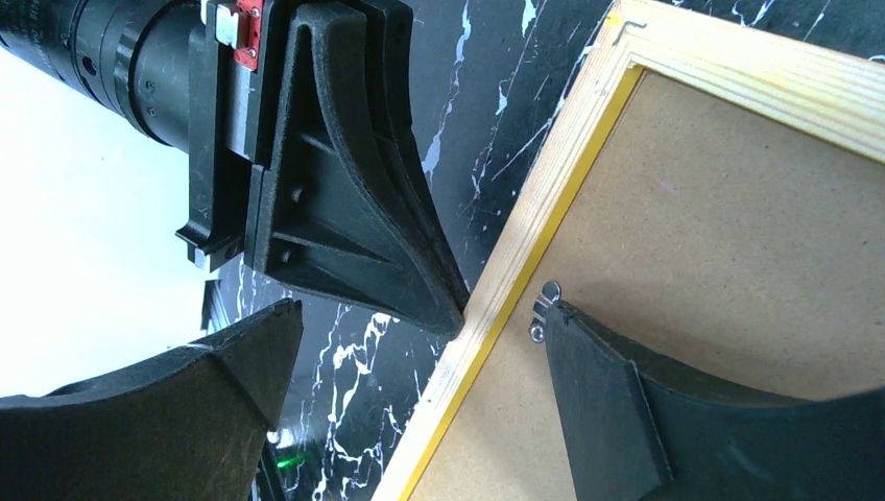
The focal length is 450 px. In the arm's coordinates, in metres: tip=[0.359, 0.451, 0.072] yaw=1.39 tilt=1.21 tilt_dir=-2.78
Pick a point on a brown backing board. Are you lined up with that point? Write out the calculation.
Brown backing board: at (717, 247)
Going straight down, the gripper lands at: (504, 304)
Error right in the image ~ 0.075 m
Error up in the image ~ 0.017 m
Image right, in the arm's axes = (cos(yaw), sin(yaw)) = (cos(1.39), sin(1.39)) = (0.180, 0.984)
Image up, in the arm's axes = (-sin(yaw), cos(yaw)) = (-0.984, 0.180)
Move = error right * image right + error up * image up = 0.075 * (0.180, 0.984) + 0.017 * (-0.984, 0.180) = (-0.003, 0.077) m
New position = tip + move = (0.359, 0.451) + (-0.003, 0.077) = (0.356, 0.528) m
Length of the move = sqrt((-0.003)**2 + 0.077**2) = 0.077 m
Lined up (within 0.02 m)? 0.077 >= 0.02, so no
